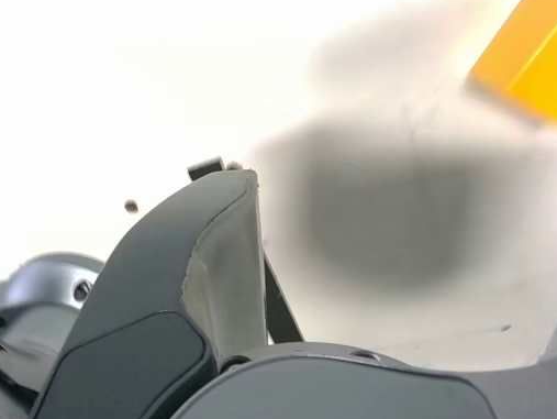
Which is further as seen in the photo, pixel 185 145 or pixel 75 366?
pixel 185 145

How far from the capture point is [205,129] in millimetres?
211

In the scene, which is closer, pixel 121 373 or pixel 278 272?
pixel 121 373

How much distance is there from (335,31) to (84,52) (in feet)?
0.383

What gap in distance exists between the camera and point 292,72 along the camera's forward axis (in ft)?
0.641

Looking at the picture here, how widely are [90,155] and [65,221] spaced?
0.049 meters

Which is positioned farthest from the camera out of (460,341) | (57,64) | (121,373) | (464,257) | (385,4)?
(460,341)

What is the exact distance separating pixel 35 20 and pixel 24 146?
0.220 ft

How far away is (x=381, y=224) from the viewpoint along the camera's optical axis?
230 mm

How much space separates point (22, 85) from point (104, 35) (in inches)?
2.10

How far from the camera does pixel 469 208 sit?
0.222 meters

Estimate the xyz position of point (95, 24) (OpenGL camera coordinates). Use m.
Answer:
(-0.084, 0.085, -0.191)

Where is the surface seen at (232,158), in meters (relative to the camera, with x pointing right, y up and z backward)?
(-0.024, 0.026, -0.218)

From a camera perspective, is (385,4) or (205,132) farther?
(205,132)

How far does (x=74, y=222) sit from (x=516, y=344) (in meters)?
0.273

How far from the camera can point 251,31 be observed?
18.8 centimetres

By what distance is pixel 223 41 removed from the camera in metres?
0.191

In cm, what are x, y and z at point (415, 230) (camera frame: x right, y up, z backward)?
(7.2, -1.1, -23.0)

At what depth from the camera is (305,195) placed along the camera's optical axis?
0.225 metres

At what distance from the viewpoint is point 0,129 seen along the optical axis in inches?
8.62

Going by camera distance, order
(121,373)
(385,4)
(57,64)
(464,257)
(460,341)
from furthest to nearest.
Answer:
1. (460,341)
2. (464,257)
3. (57,64)
4. (385,4)
5. (121,373)

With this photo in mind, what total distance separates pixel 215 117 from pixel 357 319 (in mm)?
147

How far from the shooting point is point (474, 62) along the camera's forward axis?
0.620 feet
